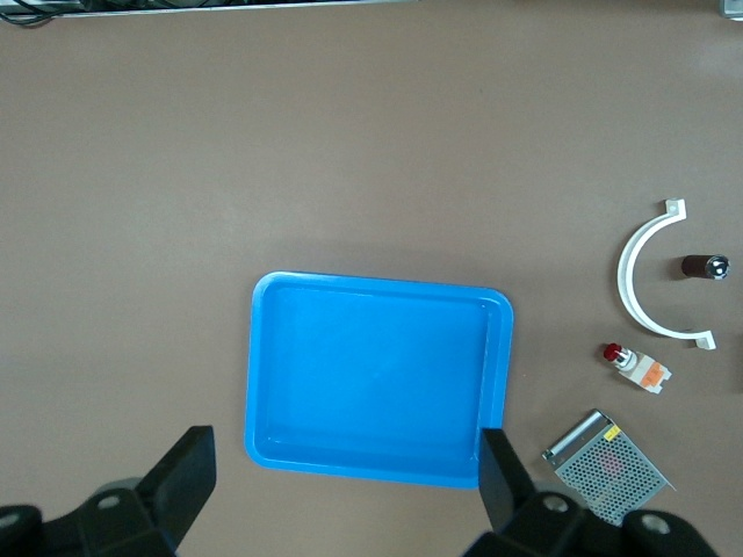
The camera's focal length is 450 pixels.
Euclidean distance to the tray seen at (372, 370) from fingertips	43.9 centimetres.
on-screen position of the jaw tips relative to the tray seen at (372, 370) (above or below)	Below.
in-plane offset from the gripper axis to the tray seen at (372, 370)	0.5 centimetres to the right and 9.2 centimetres down.
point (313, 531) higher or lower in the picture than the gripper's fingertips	Lower.
